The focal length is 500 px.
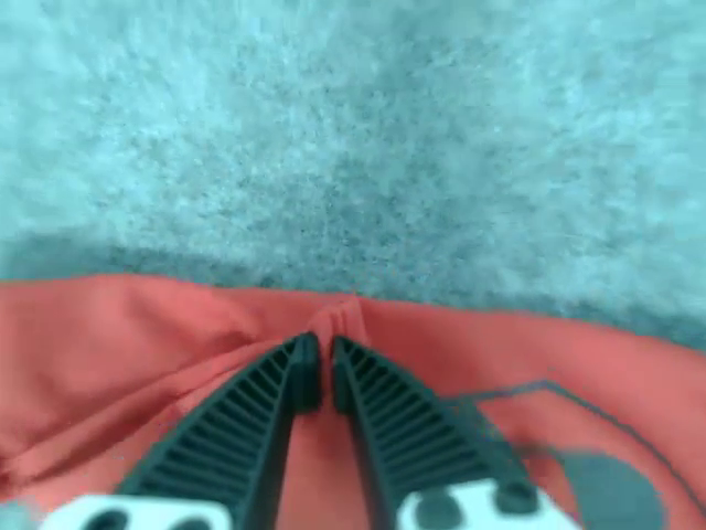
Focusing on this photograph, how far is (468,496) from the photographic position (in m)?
0.07

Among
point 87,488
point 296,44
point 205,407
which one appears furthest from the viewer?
point 296,44

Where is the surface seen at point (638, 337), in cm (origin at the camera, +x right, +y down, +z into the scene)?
(8.5, 2.1, 14.8)

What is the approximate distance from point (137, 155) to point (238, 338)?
6.3 cm

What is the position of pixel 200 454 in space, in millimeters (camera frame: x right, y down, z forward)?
(-26, 33, 87)

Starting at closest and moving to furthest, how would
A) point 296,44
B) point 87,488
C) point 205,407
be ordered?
point 205,407
point 87,488
point 296,44

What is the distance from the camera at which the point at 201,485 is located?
81mm

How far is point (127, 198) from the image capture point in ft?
0.49

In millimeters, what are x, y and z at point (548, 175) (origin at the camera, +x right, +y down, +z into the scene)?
(63, -29, 158)

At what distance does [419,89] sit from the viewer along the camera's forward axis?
0.506ft

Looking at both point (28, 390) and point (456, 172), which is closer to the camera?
point (28, 390)

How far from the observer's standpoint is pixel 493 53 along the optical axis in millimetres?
156

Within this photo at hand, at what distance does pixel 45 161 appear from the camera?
0.15 m

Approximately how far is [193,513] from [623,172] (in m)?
0.16

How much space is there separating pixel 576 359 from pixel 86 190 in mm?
152

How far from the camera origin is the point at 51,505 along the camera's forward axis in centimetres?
12.7

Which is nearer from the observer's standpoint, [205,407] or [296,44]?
[205,407]

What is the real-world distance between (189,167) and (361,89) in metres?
0.06

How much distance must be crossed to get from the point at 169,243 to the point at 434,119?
0.09 m

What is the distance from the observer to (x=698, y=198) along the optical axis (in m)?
0.16

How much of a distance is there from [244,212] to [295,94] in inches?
1.53

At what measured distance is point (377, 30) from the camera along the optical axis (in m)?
0.15

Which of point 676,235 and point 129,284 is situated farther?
point 676,235
